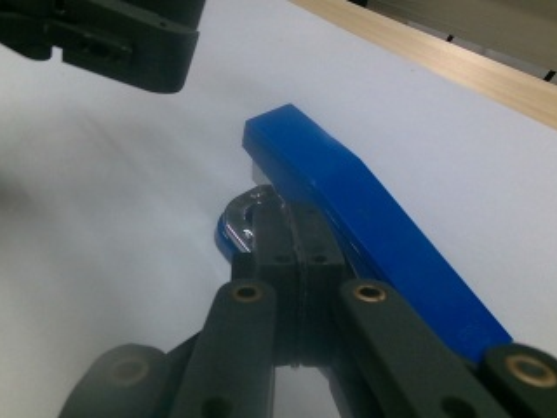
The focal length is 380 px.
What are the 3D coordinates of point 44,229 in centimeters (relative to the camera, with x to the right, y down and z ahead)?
(-11.5, 1.0, 17.7)

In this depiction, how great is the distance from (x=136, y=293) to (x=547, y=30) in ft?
4.486

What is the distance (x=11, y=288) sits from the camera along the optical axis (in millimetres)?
154

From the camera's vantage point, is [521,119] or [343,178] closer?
[343,178]

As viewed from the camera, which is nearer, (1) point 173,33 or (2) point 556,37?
(1) point 173,33

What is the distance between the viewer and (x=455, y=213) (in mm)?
194

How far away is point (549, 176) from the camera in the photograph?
0.214 m

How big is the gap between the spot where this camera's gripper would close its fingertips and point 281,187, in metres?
0.029

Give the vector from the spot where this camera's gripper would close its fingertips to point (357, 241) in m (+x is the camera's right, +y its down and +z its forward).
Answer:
(0.024, 0.004, 0.007)

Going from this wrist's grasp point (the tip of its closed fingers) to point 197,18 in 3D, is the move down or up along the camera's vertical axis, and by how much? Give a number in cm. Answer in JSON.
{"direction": "up", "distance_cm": 9.1}

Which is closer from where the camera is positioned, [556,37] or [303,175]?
[303,175]

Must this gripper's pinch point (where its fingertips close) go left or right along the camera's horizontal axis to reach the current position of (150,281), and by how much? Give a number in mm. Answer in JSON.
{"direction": "left", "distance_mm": 56}

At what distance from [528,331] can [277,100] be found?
0.616 feet

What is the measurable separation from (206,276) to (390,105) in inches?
6.76

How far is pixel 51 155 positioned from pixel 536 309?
0.834ft

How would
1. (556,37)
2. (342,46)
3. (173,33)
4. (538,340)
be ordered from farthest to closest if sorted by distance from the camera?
(556,37)
(342,46)
(538,340)
(173,33)

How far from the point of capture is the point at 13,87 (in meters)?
0.262

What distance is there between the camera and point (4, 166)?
20.5 cm

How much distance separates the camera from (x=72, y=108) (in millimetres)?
246

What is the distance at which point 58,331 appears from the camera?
5.63 inches

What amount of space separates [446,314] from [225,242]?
92 millimetres

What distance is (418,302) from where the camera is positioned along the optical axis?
0.112 meters

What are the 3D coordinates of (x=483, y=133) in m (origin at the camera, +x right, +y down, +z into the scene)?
(0.124, -0.046, 0.239)

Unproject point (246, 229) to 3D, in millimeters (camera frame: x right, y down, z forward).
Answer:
(-14, 9, 161)

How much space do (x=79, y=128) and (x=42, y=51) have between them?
0.131m

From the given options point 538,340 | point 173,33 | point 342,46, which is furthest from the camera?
point 342,46

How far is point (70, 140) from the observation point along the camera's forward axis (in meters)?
0.223
